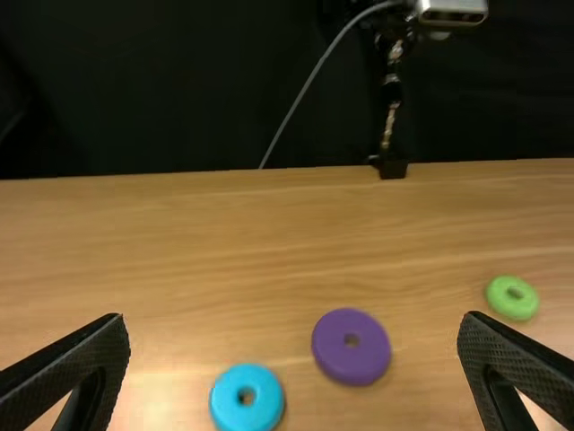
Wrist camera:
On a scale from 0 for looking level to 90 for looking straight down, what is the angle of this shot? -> 39°
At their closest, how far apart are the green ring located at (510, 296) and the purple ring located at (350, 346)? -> 13.7 cm
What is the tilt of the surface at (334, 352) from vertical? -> 89°
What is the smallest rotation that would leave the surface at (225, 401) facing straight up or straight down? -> 1°
